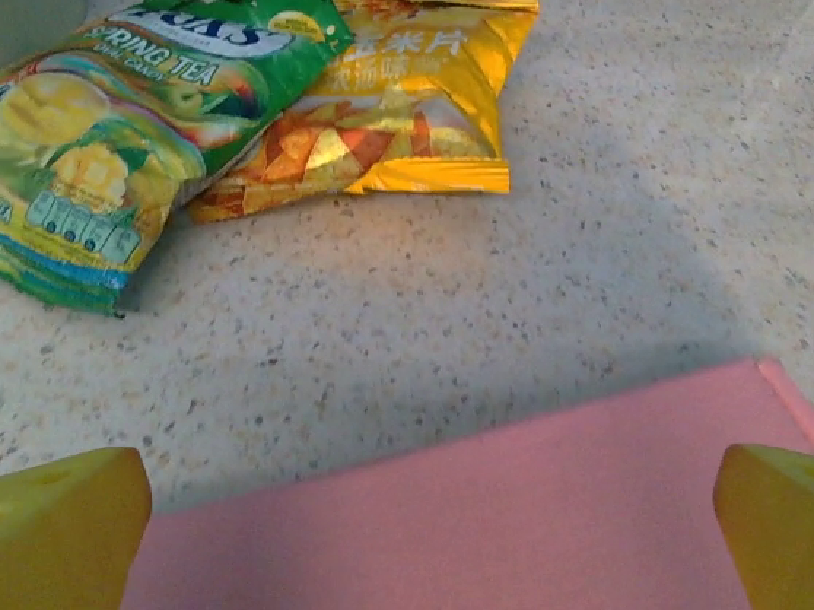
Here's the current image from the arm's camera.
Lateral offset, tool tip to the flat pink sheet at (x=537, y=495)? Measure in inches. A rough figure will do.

right: 1 in

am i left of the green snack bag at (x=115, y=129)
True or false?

false

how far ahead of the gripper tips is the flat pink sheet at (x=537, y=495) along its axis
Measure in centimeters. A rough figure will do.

3 cm

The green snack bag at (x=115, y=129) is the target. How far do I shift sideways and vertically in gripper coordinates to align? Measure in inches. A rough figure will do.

left: 4 in, up: 1 in

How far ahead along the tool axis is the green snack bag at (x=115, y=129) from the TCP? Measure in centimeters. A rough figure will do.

13 cm

